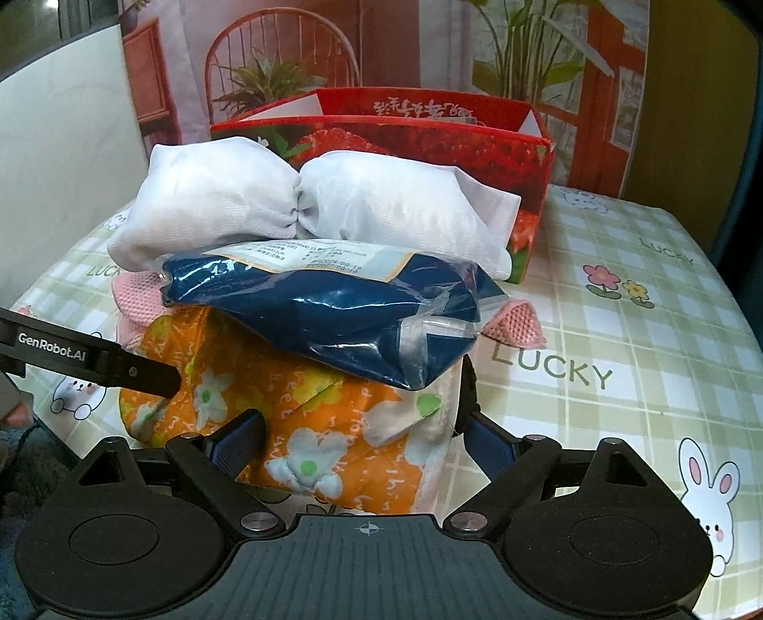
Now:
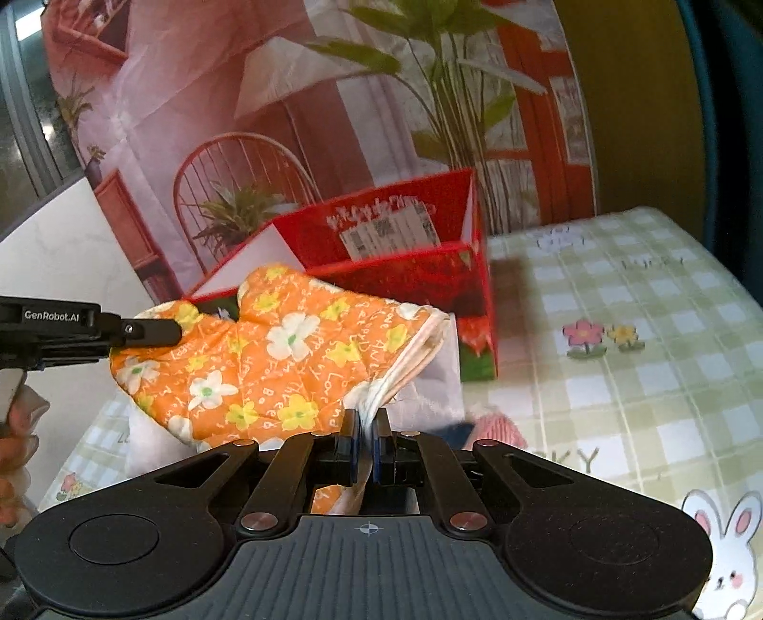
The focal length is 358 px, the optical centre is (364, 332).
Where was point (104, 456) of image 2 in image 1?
[67, 288]
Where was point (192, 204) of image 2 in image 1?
[225, 66]
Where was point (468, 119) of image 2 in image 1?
[533, 69]
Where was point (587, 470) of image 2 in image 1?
[602, 386]
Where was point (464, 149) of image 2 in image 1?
[519, 92]
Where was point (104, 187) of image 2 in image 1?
[135, 35]
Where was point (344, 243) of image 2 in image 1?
hidden
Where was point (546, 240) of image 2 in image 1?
[572, 197]
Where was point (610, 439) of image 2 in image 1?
[622, 367]
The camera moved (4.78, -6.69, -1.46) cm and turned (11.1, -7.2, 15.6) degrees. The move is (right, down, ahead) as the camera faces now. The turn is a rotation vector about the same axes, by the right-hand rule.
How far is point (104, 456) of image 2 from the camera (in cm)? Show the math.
Same point in image 1: (67, 288)
Lens distortion: too large to triangulate
Estimated depth ≈ 38.9 cm
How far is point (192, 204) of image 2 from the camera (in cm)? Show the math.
Same point in image 1: (225, 66)
Lens distortion: too large to triangulate
Estimated depth ≈ 74.4 cm
